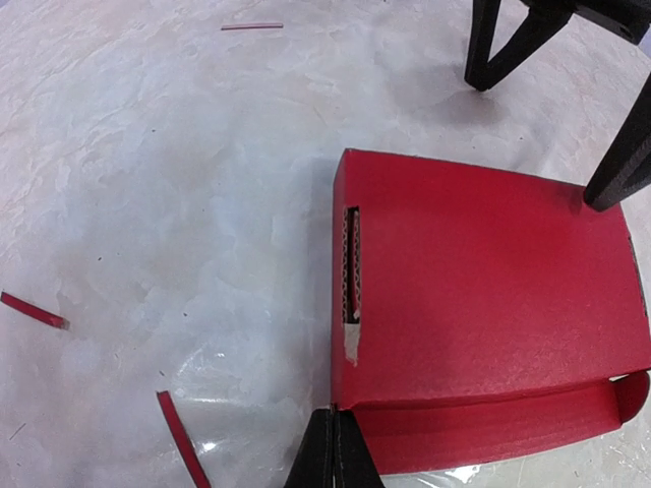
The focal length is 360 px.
Is pixel column 597, row 100 more distant from the camera than 30 cm? (yes/no)
no

Is pixel column 531, row 395 more distant from the camera than 4 cm? (yes/no)
yes

Is pixel column 278, row 191 more distant from the camera than 18 cm? (yes/no)
no

Is pixel column 340, row 451 more distant from the camera than 20 cm? (yes/no)
no

Is pixel column 118, row 194 more distant from the camera than 8.8 cm? (yes/no)
yes

Is pixel column 396, row 262 more distant from the camera than 5 cm? (yes/no)
yes

